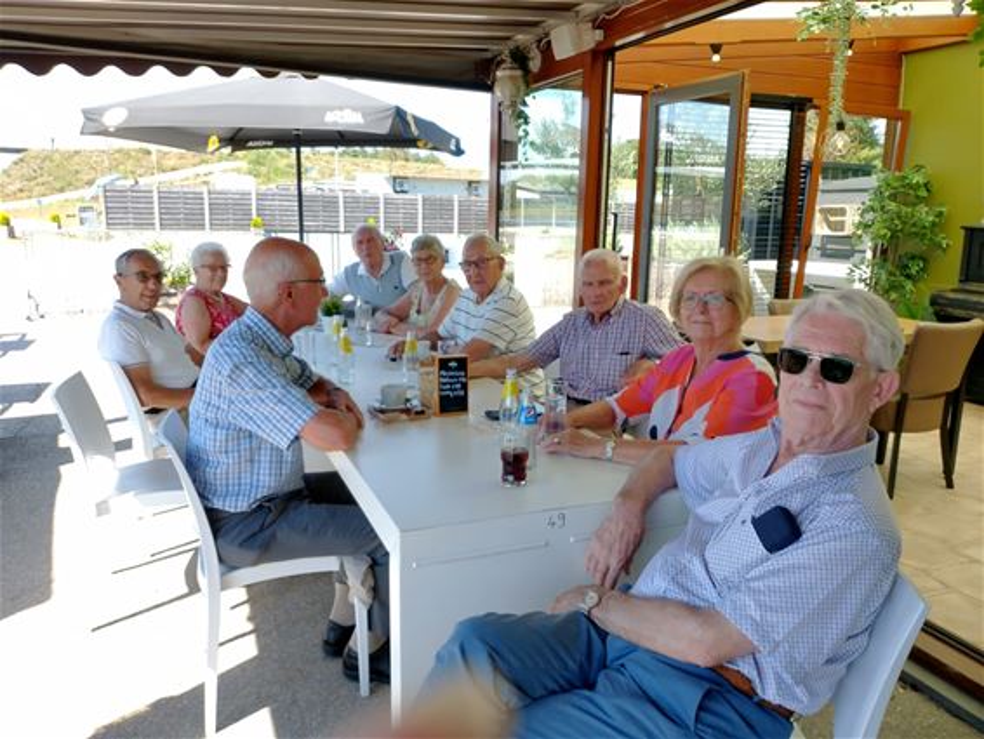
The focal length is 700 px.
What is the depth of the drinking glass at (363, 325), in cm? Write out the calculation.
Edges: (363, 301), (362, 345)
True span ≈ 23.5 cm
Span in pixels = √((363 − 362)² + (345 − 301)²) = 44 px
Distance from the camera = focal length × true span / span in pixels = 700 × 23.5 / 44 = 373.9 cm
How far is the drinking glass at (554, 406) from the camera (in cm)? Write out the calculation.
Edges: (559, 378), (551, 434)
True span ≈ 15.6 cm
Span in pixels = √((559 − 551)² + (434 − 378)²) = 57 px
Distance from the camera = focal length × true span / span in pixels = 700 × 15.6 / 57 = 191.6 cm
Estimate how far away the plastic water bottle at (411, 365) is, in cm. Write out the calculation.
Edges: (409, 333), (411, 406)
True span ≈ 27.7 cm
Span in pixels = √((411 − 409)² + (406 − 333)²) = 73 px
Distance from the camera = focal length × true span / span in pixels = 700 × 27.7 / 73 = 265.6 cm
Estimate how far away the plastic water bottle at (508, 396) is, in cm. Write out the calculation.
Edges: (512, 368), (507, 423)
True span ≈ 16.0 cm
Span in pixels = √((512 − 507)² + (423 − 368)²) = 55 px
Distance from the camera = focal length × true span / span in pixels = 700 × 16.0 / 55 = 203.6 cm
